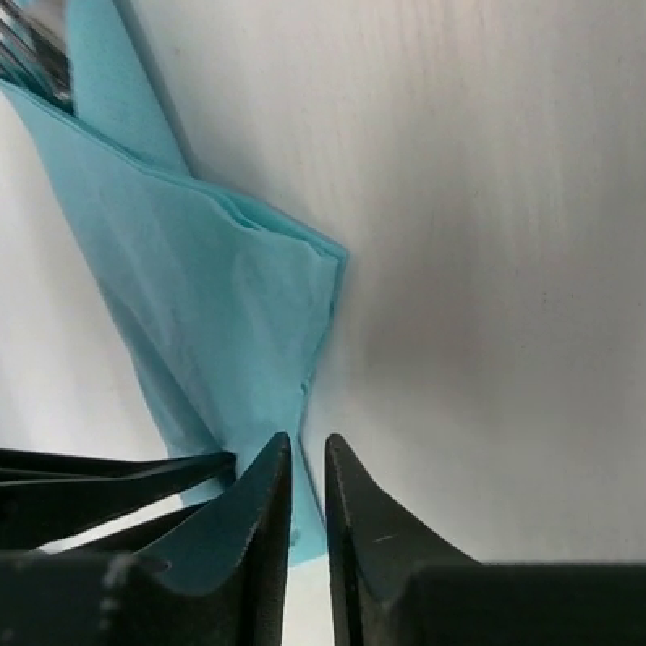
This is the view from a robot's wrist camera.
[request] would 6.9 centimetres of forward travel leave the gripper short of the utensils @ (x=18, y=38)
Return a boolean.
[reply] True
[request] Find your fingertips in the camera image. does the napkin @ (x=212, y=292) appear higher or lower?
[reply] The napkin @ (x=212, y=292) is higher in the camera image.
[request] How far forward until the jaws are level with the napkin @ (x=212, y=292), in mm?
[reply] The fingertips would draw even with the napkin @ (x=212, y=292) after a forward move of 50 millimetres.
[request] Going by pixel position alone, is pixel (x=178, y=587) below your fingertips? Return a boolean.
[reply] True.
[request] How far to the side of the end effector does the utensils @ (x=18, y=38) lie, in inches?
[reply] The TCP must translate sideways to align with the utensils @ (x=18, y=38), by 4.0 inches to the left.
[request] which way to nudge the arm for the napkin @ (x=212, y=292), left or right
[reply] Relative to the gripper, the napkin @ (x=212, y=292) is on the left.
